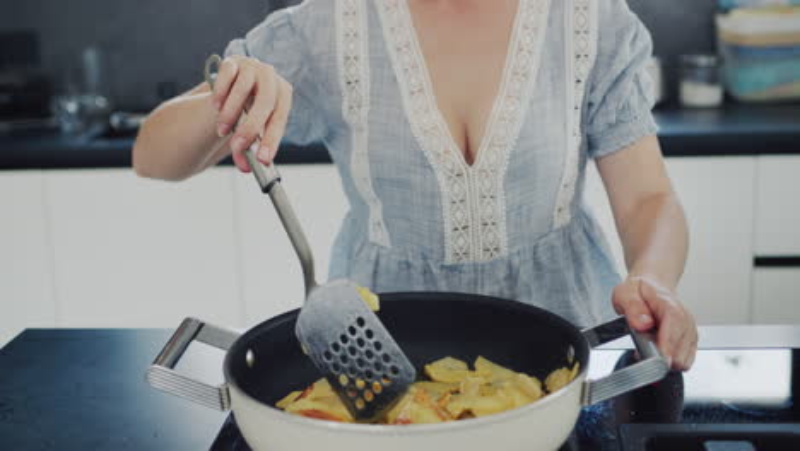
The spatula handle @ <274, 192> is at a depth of 112.3 cm.
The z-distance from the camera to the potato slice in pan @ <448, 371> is 120.4 cm.
